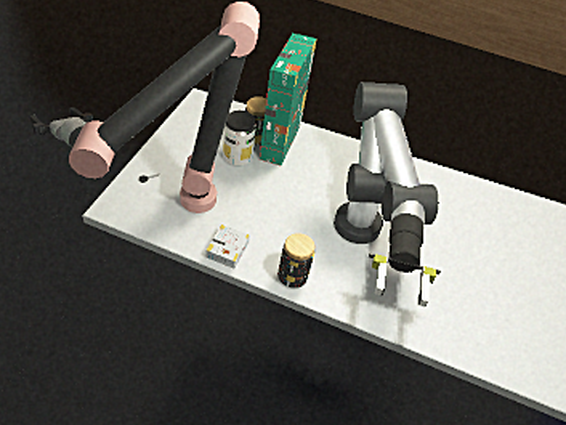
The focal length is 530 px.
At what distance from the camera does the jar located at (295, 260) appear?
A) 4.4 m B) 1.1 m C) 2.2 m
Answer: B
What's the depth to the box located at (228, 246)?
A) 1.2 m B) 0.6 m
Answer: A
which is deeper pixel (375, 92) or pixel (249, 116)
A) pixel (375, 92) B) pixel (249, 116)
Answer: B
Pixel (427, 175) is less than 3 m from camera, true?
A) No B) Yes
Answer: B
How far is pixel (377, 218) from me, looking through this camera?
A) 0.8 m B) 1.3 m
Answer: B
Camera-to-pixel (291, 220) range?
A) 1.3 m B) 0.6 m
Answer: A
